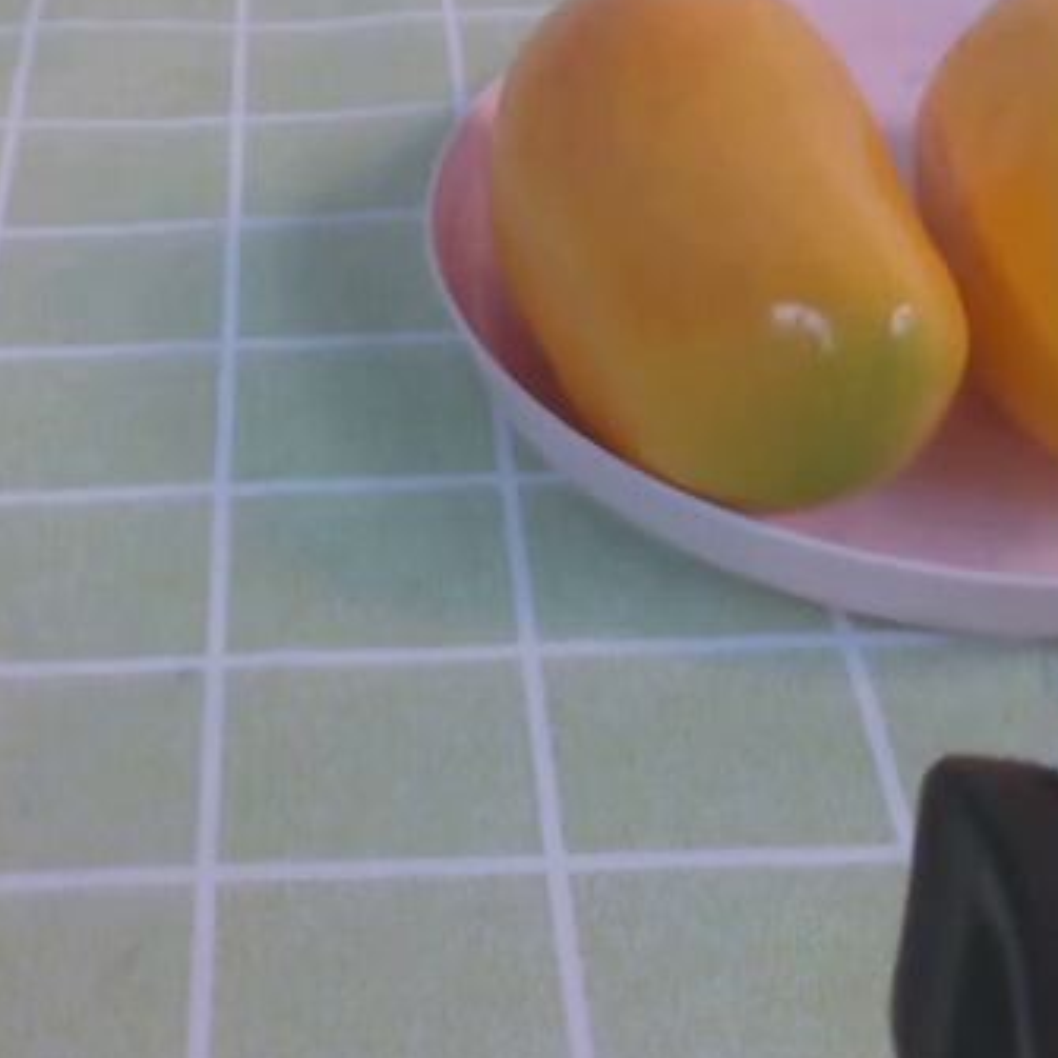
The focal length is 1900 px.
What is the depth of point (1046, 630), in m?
0.279
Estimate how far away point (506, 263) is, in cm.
31.5
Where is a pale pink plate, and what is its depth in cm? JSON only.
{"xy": [983, 541], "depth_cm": 30.0}
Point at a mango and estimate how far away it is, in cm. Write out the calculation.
Pixel: (724, 273)
Edge pixels: (534, 333), (890, 155)
Size in pixels = √((890 − 534)² + (333 − 155)²) = 398 px
Actual size ≈ 5.9 cm
Distance = focal length × actual size / size in pixels = 1900 × 5.9 / 398 = 28.2 cm
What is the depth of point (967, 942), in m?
0.099
